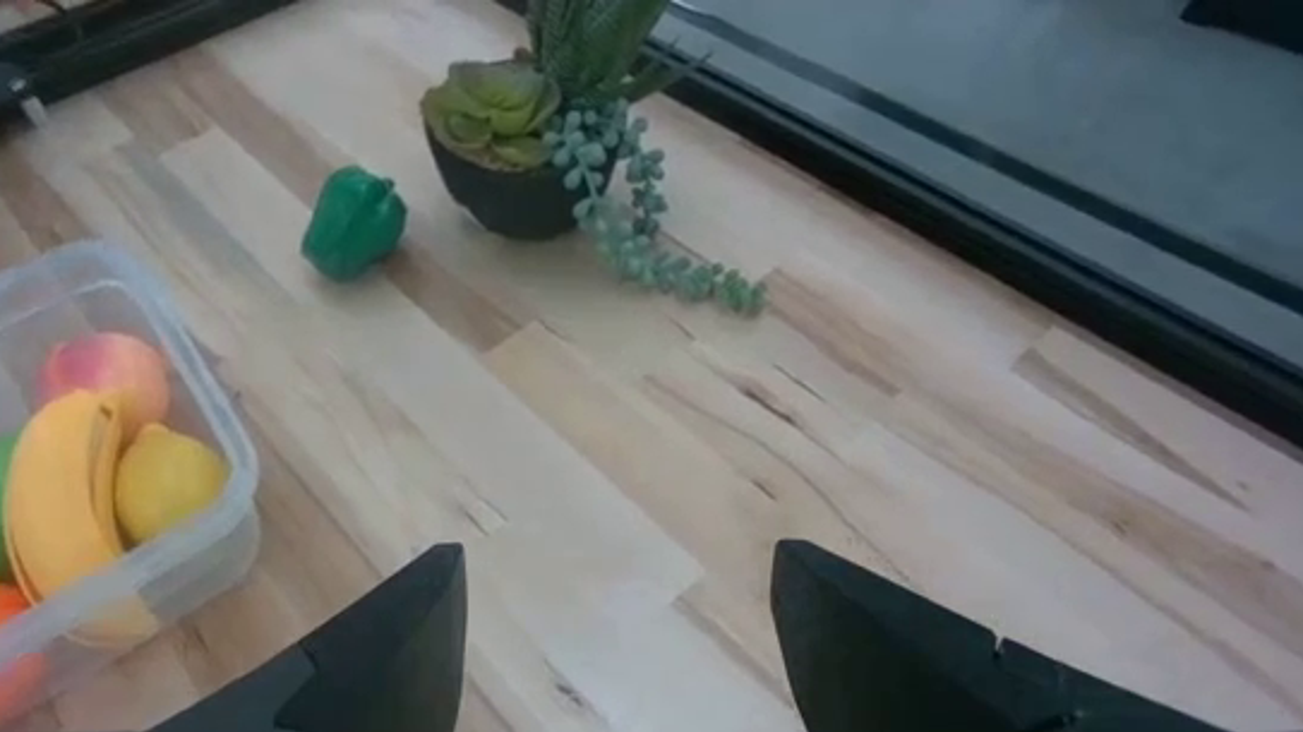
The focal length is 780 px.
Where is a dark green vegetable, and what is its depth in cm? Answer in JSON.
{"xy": [353, 217], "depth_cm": 38.2}
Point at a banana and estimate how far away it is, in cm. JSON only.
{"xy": [61, 500], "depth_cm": 27.0}
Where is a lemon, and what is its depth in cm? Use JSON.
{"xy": [169, 476], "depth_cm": 29.2}
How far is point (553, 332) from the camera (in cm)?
38.2
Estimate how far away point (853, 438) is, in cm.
33.9
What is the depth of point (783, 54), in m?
2.106
